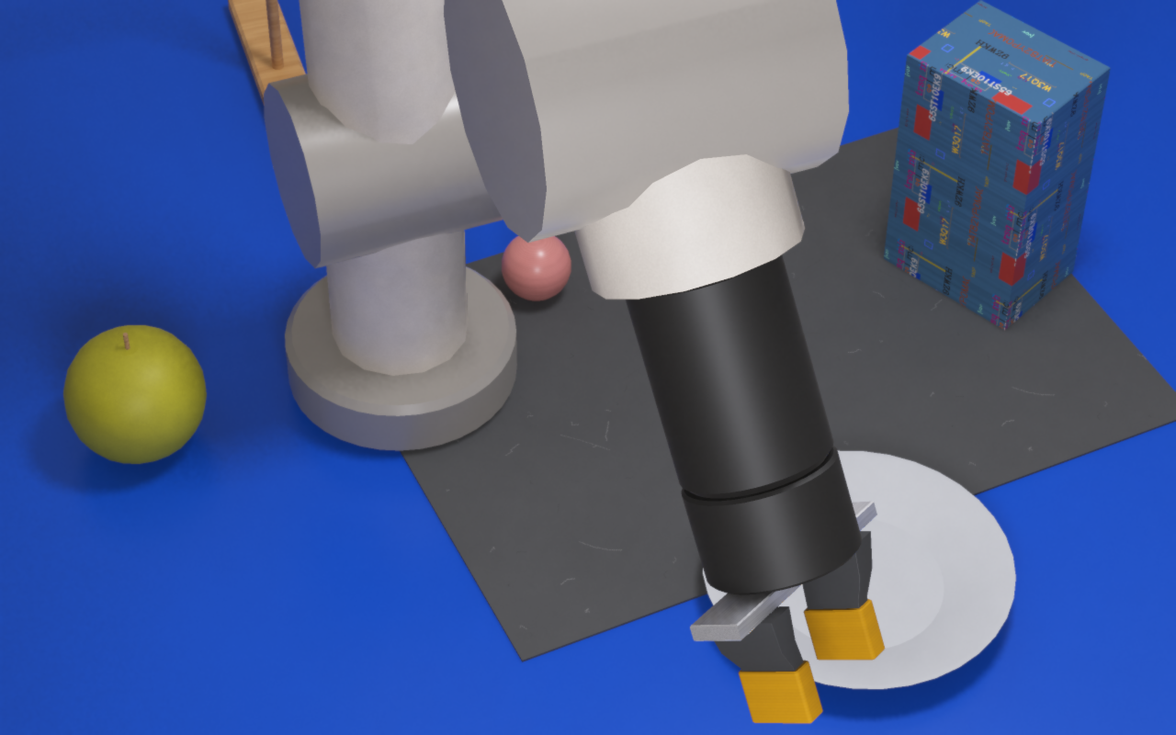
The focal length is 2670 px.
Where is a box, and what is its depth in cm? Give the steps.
Location: (993, 162)
Edges: (964, 305), (1016, 18)
Apparent size = √((1016 − 964)² + (305 − 18)²) = 292 px
Physical size ≈ 16.7 cm
Distance from the camera = focal length × physical size ÷ apparent size = 2670 × 16.7 ÷ 292 = 152.7 cm
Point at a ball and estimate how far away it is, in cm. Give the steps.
Location: (536, 267)
Edges: (502, 268), (570, 268)
Apparent size = 570 − 502 = 68 px
Physical size ≈ 3.8 cm
Distance from the camera = focal length × physical size ÷ apparent size = 2670 × 3.8 ÷ 68 = 149.2 cm
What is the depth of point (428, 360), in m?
1.436
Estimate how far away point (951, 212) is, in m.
1.491
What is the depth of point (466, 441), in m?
1.451
